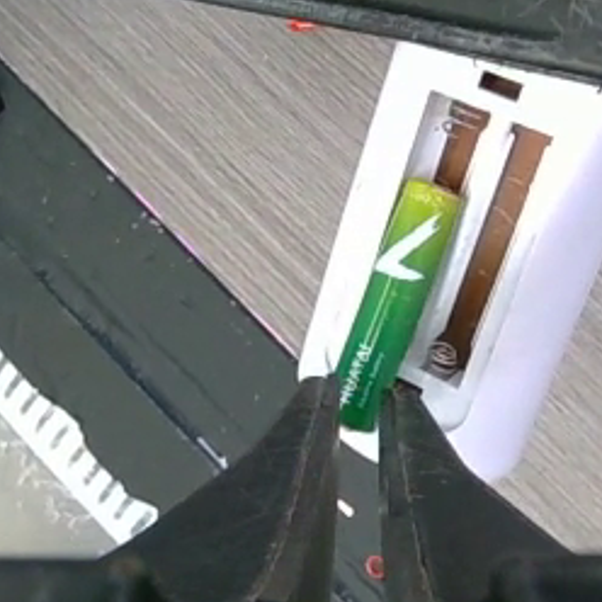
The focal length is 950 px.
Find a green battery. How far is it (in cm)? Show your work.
Position in the image: (394, 297)
Opposite edges: (350, 429), (436, 186)
Span in pixels = sqrt((436 - 350)^2 + (429 - 186)^2) = 258 px
Actual span: about 4.3 cm
Distance from the camera = focal length * actual span / span in pixels = 950 * 4.3 / 258 = 15.8 cm
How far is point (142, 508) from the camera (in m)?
0.42
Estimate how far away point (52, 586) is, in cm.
3.5
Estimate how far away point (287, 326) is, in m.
0.39
